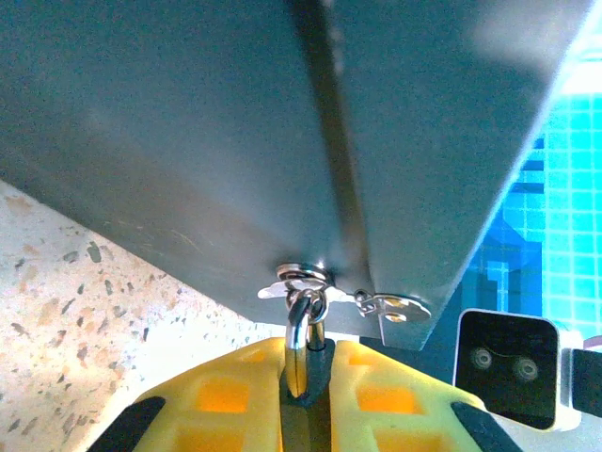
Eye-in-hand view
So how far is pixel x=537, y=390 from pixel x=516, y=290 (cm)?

56.2

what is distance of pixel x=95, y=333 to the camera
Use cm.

8.2

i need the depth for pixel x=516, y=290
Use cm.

62.8

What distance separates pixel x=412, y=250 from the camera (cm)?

6.5

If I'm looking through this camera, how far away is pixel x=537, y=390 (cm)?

14.3

